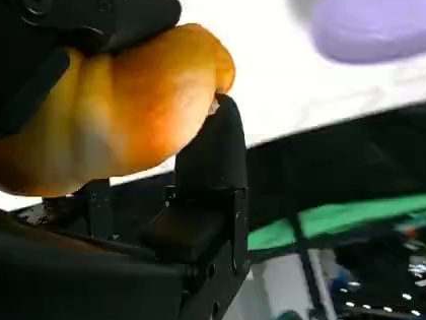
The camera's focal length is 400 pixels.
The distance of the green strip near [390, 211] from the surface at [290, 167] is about 11.7 inches.
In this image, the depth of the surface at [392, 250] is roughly 133.5 inches.
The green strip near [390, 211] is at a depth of 35.4 inches.
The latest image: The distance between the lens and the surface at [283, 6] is 9.9 inches.
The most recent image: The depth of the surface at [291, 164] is 30.0 inches.
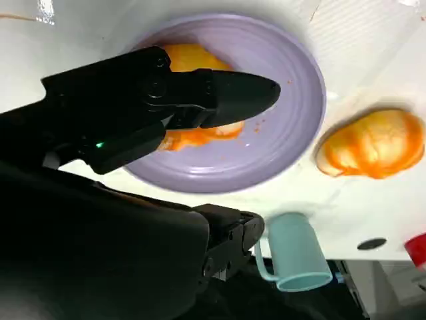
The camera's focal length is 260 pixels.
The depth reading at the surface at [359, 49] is 8.3 inches.
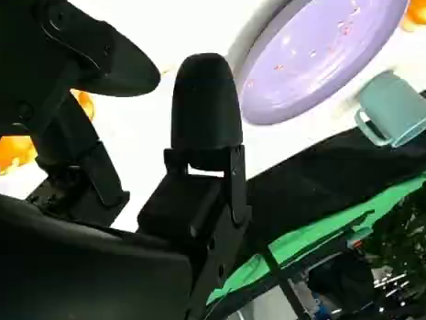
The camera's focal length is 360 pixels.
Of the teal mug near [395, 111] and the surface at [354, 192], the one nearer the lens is the teal mug near [395, 111].
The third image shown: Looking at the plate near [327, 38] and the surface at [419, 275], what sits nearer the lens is the plate near [327, 38].
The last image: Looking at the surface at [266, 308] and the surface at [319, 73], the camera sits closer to the surface at [319, 73].
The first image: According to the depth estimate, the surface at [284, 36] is 11.4 inches from the camera.
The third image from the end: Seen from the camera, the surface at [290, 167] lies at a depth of 30.0 inches.
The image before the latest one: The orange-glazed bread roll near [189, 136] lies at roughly 9.2 inches from the camera.
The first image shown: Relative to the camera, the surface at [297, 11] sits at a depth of 10.3 inches.
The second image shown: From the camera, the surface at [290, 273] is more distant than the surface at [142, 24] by 6.3 inches.
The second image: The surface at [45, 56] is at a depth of 7.8 inches.
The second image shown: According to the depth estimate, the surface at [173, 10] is 7.1 inches from the camera.
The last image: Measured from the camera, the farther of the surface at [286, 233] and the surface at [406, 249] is the surface at [406, 249].
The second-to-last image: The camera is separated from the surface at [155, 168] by 11.1 inches.
